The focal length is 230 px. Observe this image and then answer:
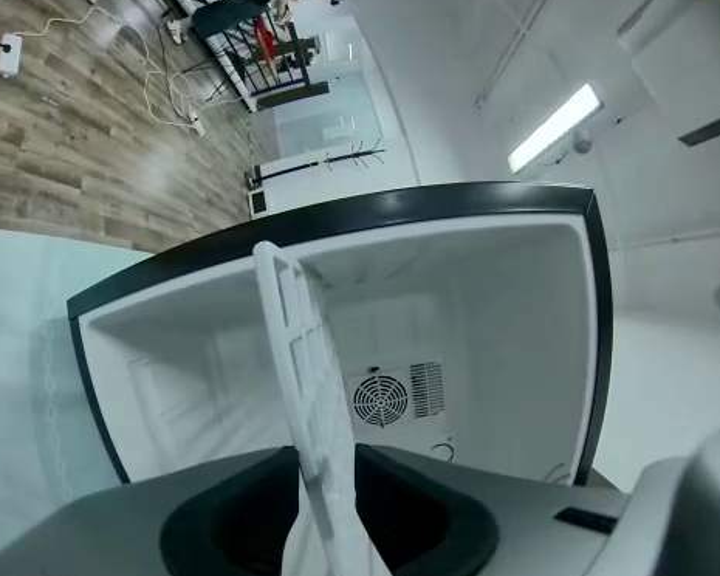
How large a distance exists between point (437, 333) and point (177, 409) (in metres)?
0.375

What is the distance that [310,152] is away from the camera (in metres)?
2.956

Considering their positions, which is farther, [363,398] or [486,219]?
[363,398]

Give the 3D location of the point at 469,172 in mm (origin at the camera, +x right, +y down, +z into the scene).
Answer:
(1361, -1440, 2745)

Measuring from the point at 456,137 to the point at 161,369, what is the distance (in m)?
3.634

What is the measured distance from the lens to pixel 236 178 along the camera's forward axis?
246.5 cm

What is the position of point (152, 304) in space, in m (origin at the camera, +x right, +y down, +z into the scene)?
(-0.156, 0.007, 0.137)

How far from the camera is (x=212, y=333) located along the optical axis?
0.314 metres

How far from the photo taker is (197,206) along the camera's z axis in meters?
1.631

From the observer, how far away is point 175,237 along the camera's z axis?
1.313 metres

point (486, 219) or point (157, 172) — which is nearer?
point (486, 219)

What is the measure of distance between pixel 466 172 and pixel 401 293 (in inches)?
121.13

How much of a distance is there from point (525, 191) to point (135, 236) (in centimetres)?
157.2

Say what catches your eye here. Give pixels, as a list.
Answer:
- ceiling strip light [555, 123]

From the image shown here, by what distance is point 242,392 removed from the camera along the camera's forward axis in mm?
323

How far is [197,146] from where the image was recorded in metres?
1.694

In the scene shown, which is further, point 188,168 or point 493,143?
point 493,143

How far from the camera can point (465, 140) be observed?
2787 mm
